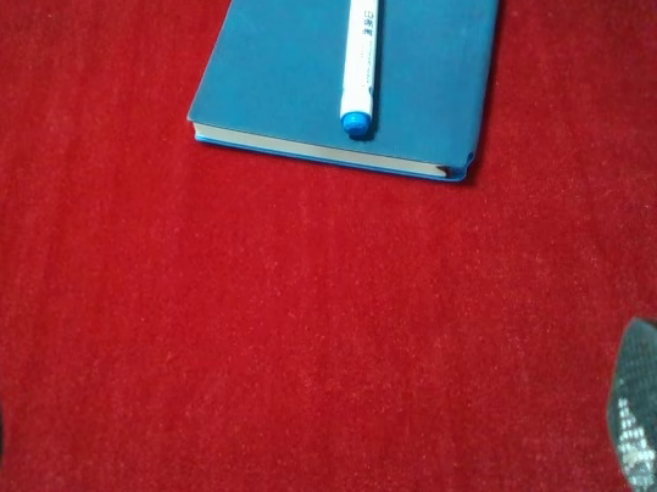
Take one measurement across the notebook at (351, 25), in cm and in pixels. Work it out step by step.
Physical size ≈ 15.4 cm
Endpoints: (230, 7), (491, 46)
Size in pixels = √((491 − 230)² + (46 − 7)²) = 264 px
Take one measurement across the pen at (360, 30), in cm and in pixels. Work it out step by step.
Physical size ≈ 1.7 cm
Endpoints: (347, 30), (377, 32)
Size in pixels = √((377 − 347)² + (32 − 30)²) = 30 px
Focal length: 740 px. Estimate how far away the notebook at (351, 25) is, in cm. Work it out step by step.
Distance = focal length × physical size / size in pixels = 740 × 15.4 / 264 = 43.2 cm
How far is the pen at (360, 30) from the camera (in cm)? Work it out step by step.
Distance = focal length × physical size / size in pixels = 740 × 1.7 / 30 = 41.9 cm
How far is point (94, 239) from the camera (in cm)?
39.6
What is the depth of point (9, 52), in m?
0.472
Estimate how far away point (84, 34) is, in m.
0.474
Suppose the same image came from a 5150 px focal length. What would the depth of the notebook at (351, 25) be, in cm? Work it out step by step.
Distance = focal length × physical size / size in pixels = 5150 × 15.4 / 264 = 300.4 cm
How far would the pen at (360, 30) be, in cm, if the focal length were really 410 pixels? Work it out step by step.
Distance = focal length × physical size / size in pixels = 410 × 1.7 / 30 = 23.2 cm
